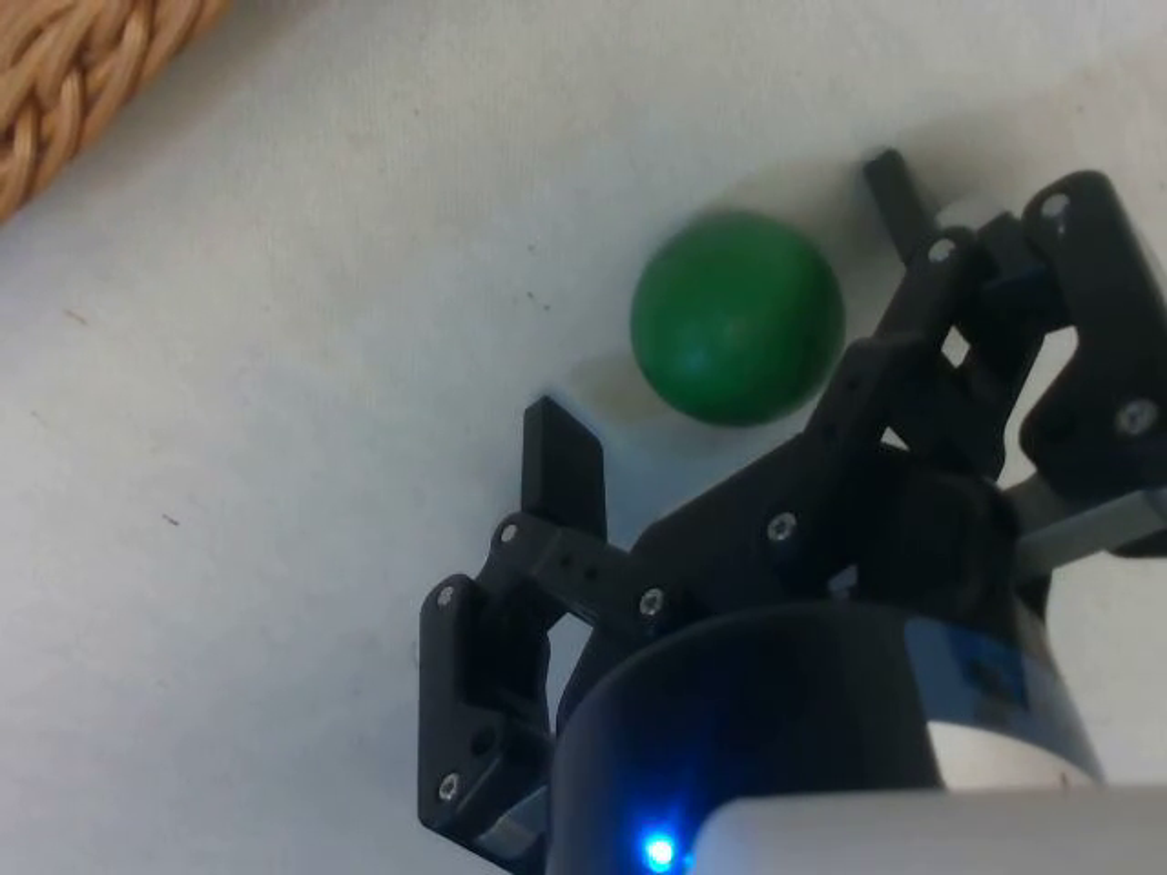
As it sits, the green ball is 4.1 cm tall.
